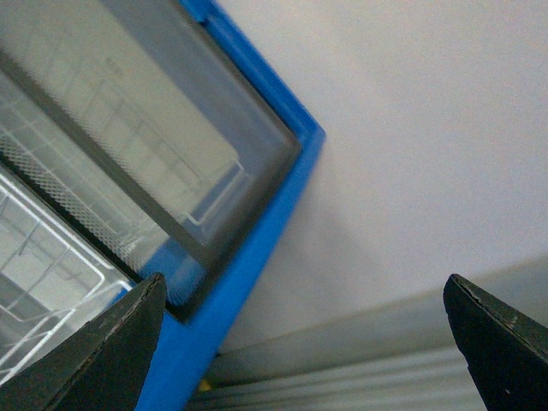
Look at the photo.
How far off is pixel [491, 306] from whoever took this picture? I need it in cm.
Pixel [491, 306] sits about 8.2 centimeters away.
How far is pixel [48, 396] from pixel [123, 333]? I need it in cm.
Approximately 1.9 centimeters.
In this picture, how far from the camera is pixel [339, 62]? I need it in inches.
Depth: 20.3 inches.
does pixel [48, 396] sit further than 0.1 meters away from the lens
No
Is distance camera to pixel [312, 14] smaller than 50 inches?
Yes
